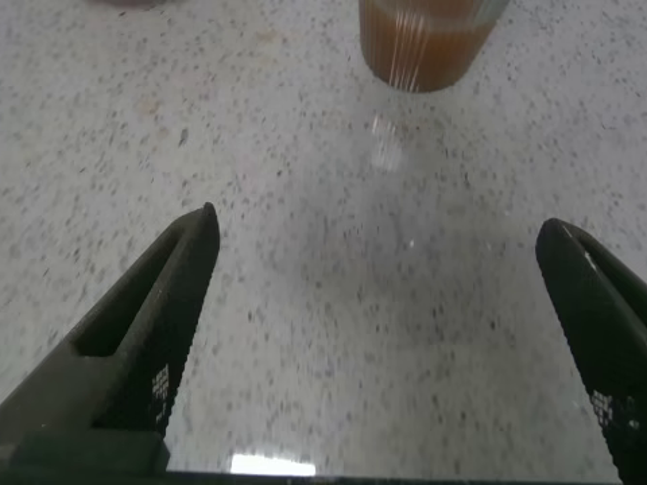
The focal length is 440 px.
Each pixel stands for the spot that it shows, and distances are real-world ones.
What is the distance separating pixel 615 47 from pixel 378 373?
240 millimetres

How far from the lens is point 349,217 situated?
241 mm

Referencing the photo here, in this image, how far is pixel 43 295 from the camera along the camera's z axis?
0.785 feet

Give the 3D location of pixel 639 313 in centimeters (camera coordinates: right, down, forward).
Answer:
(6.5, 1.5, 8.6)

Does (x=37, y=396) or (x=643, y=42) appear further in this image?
(x=643, y=42)

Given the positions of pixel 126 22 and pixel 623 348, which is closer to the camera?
pixel 623 348

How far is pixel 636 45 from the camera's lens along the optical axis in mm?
257

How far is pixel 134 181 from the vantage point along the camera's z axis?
0.822 ft

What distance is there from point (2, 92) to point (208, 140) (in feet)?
0.43

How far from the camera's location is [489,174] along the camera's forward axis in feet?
0.80

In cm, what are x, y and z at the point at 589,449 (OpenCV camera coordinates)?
(13.4, 10.4, 21.2)

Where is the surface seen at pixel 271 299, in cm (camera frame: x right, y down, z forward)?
(-2.7, 3.0, 23.4)

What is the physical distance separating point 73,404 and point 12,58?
0.29m

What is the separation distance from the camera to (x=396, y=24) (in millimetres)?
204

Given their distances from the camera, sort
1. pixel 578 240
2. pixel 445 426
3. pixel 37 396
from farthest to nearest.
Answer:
pixel 445 426, pixel 578 240, pixel 37 396

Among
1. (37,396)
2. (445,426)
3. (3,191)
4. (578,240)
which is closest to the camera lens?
(37,396)

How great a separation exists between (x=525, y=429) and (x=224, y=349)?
0.16 metres

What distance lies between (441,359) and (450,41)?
0.16 metres

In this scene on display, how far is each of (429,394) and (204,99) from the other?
0.21m

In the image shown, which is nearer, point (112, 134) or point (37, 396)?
point (37, 396)

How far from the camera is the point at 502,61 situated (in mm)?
258

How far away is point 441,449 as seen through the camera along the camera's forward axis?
8.46 inches

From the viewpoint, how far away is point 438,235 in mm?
237
